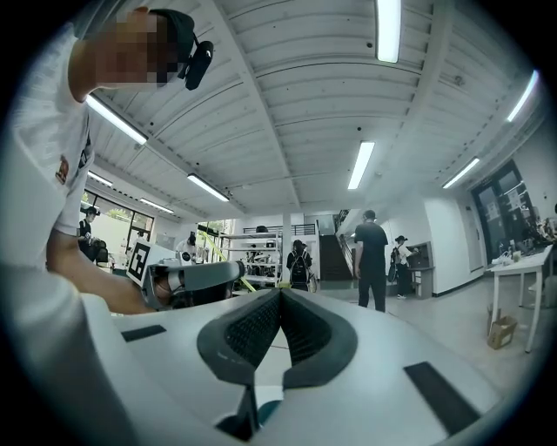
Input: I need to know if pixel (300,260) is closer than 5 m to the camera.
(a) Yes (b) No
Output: a
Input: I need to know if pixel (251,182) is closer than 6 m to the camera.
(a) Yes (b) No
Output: a
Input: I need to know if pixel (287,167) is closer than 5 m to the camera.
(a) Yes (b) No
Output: a
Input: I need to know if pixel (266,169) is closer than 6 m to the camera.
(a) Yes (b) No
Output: a
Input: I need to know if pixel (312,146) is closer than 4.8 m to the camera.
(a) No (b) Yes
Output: b
